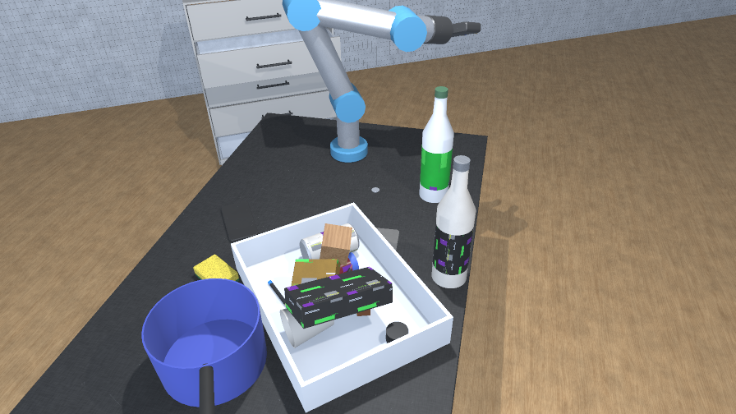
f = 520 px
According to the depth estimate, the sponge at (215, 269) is 1124 mm from the camera.
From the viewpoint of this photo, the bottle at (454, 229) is 1005 mm away.
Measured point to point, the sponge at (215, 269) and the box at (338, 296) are 346 mm apart.
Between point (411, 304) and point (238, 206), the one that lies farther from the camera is point (238, 206).
